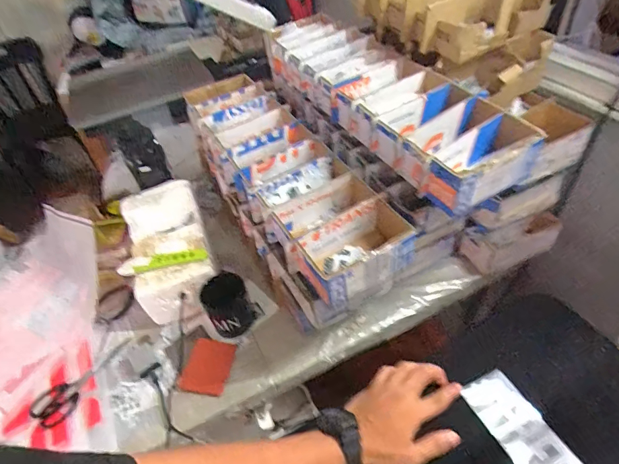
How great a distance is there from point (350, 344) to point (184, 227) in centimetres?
39.8

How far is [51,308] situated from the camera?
821 mm

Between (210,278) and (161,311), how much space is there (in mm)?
120

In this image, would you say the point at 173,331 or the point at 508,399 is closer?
the point at 508,399

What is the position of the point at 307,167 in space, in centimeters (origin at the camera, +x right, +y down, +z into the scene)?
(-0.4, -11.2, 69.2)

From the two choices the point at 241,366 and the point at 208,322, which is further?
the point at 208,322

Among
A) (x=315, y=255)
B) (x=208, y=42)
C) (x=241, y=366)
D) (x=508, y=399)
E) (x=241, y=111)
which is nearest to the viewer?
(x=508, y=399)

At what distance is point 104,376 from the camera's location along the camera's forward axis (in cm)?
71.6

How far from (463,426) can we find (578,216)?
511mm

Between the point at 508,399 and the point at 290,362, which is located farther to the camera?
the point at 290,362

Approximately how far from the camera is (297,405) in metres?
0.814

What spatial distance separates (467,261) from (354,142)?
0.341 m

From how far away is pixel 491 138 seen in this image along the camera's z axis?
1.956 feet

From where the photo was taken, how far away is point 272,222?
638 mm

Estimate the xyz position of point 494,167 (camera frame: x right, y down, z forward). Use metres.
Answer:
(0.243, -0.085, 0.522)

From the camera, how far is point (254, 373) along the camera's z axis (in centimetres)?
68.8

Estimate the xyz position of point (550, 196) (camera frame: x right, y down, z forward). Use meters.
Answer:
(0.444, -0.065, 0.730)

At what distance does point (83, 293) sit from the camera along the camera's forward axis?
82.9 centimetres

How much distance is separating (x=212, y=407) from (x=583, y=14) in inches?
40.46

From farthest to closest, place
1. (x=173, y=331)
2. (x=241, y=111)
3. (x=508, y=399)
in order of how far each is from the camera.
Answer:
(x=241, y=111) → (x=173, y=331) → (x=508, y=399)

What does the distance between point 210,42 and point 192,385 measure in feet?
6.028

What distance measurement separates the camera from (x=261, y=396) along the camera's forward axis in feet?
2.232

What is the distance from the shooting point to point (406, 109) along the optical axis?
644mm
